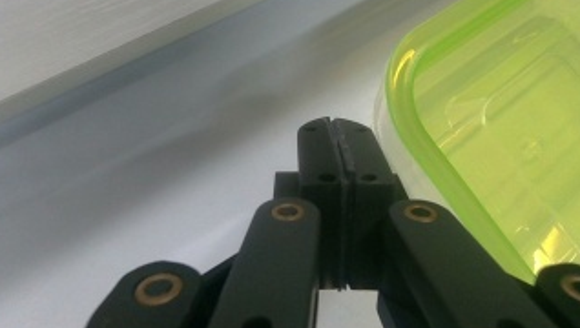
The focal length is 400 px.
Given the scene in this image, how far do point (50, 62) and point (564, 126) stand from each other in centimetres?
19.7

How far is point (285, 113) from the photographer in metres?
0.14

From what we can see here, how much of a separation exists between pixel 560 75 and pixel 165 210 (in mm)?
179

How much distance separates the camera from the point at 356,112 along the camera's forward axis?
14.4 centimetres

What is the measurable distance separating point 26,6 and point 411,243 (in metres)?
0.12

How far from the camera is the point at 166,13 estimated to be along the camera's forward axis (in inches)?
4.86

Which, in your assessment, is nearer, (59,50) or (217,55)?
(59,50)

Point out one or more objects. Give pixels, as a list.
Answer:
- green lid [548,117]

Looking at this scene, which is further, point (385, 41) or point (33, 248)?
point (385, 41)

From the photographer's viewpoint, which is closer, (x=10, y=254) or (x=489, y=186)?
(x=10, y=254)

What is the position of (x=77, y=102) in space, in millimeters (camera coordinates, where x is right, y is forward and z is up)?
(-66, 125, 19)

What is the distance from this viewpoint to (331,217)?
0.271 ft

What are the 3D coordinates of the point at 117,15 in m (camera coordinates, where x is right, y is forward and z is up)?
(-0.052, 0.120, 0.045)

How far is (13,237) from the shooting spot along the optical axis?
11.2 centimetres

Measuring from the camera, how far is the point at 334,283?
0.281ft

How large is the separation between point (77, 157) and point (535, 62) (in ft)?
0.61

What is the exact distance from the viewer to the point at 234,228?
0.12 m

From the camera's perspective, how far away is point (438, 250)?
6.4 cm
